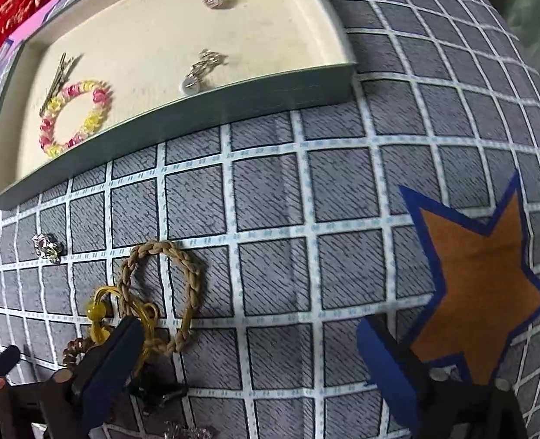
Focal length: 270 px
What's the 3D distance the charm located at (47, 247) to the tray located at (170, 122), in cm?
Looks like 13.0 cm.
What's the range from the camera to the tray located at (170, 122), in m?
That's 0.124 m.
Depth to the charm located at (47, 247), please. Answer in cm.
Roughly 14.3 cm from the viewpoint.
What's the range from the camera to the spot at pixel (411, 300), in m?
0.120 m or so.
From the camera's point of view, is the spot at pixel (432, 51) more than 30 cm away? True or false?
False.
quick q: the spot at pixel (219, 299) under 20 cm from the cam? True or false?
True.
